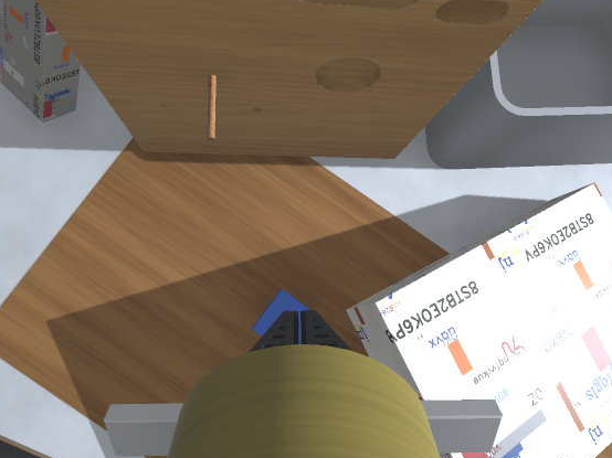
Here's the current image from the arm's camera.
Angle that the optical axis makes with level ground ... 78 deg
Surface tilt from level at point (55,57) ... 90 deg
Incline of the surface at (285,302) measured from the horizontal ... 0 deg
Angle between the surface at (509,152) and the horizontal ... 90 deg
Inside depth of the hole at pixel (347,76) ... 0.007 m
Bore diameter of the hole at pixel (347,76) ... 0.036 m
